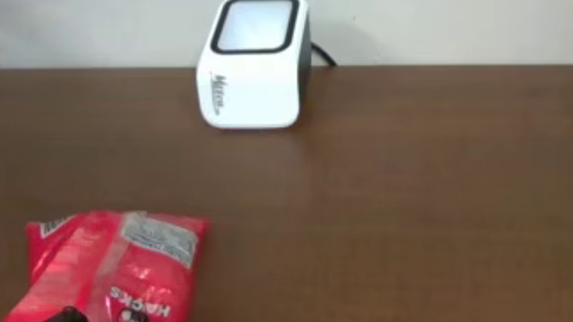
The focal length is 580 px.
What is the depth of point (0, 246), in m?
0.388
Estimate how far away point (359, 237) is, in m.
0.377
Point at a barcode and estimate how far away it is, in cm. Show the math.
Location: (167, 239)
Endpoints: (126, 221), (194, 251)
Apparent span = √((194 − 126)² + (251 − 221)²) = 74 px
Physical span ≈ 4.3 cm
Depth = focal length × physical span / apparent span = 580 × 4.3 / 74 = 33.7 cm
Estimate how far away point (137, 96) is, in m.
0.592
